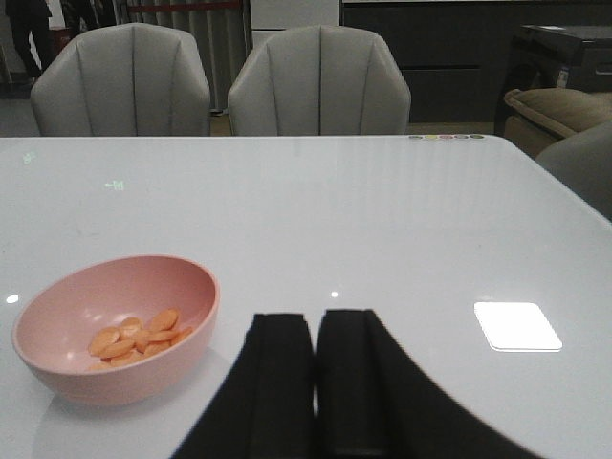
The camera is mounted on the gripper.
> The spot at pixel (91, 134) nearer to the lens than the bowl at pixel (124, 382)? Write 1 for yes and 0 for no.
0
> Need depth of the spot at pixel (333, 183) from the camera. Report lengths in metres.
Close to 0.67 m.
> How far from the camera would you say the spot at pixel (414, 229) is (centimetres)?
About 54 cm.
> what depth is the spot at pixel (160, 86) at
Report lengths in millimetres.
About 1271 mm.
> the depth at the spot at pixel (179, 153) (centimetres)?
81 cm, roughly.
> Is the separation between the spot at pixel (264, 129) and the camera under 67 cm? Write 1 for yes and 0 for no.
0
